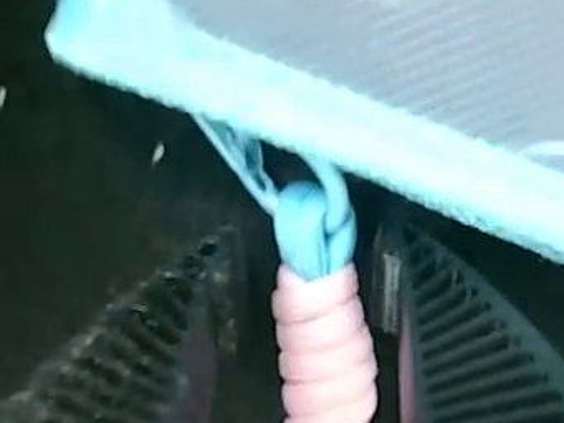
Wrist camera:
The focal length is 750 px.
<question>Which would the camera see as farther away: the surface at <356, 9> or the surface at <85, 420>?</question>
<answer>The surface at <356, 9> is further away.</answer>
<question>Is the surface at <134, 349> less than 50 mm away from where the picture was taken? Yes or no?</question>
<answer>No</answer>
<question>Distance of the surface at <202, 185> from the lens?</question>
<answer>132 mm.</answer>
